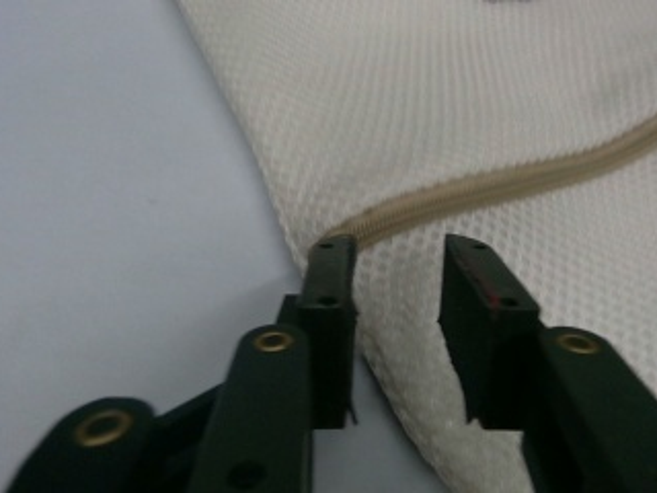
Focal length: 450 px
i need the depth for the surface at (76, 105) around 6.4 in
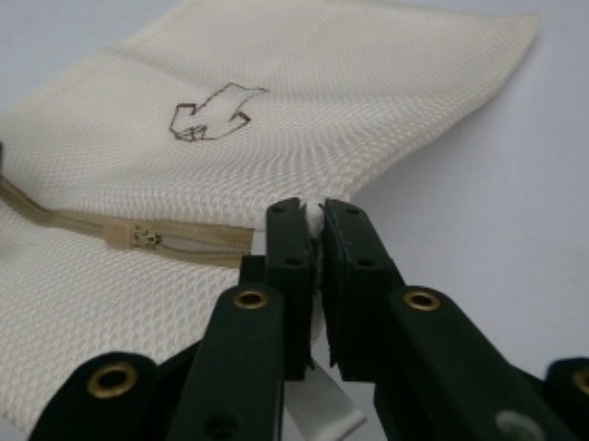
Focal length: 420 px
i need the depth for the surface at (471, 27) around 12.2 in
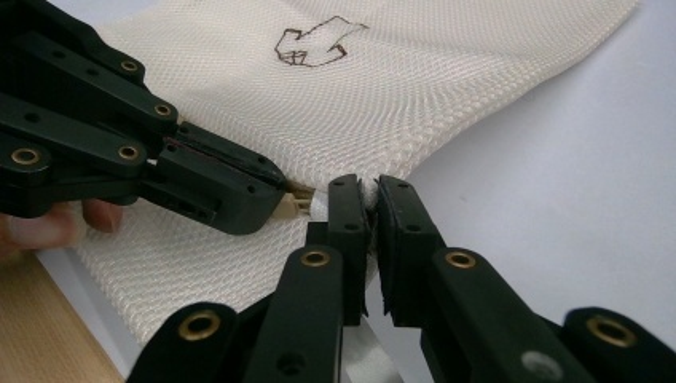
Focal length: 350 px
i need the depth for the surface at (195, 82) around 8.8 in
